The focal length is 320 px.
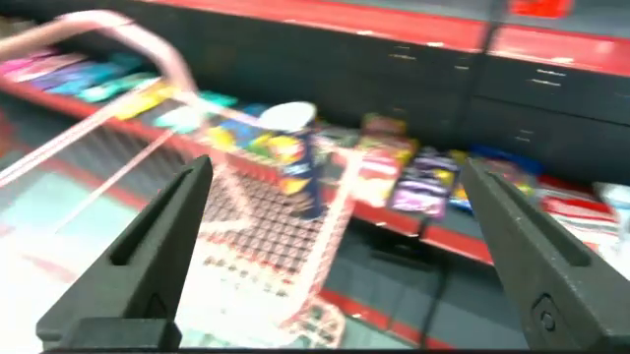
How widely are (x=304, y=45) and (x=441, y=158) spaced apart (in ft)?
1.608

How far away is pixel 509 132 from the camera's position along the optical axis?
797 mm

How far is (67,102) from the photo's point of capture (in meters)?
1.136

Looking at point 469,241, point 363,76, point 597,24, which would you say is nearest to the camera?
point 597,24

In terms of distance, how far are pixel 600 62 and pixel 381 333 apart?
89.0cm

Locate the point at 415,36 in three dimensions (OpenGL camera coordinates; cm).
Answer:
(14.6, 21.7, -46.4)

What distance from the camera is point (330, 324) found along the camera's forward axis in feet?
3.153

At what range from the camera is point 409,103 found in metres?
0.868

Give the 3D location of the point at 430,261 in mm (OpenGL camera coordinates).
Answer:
(378, -255, -1054)

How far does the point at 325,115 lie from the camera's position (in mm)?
1013

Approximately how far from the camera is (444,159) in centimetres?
82.5

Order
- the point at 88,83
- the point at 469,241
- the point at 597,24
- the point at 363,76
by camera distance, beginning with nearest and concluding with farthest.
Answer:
the point at 597,24 → the point at 469,241 → the point at 363,76 → the point at 88,83

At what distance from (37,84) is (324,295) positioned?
53.28 inches

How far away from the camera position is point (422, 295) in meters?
1.000

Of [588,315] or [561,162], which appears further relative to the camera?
[561,162]

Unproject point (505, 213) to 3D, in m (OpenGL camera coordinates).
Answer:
(0.054, -0.008, -0.091)

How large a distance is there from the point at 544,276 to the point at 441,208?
0.679 m

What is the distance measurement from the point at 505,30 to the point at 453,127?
1.504 feet

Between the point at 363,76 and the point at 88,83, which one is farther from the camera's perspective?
the point at 88,83

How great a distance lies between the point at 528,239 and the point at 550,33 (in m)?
0.446

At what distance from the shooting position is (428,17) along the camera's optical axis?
1.467 ft

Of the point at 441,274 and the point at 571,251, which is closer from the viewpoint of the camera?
the point at 571,251

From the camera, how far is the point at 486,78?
73.7 centimetres
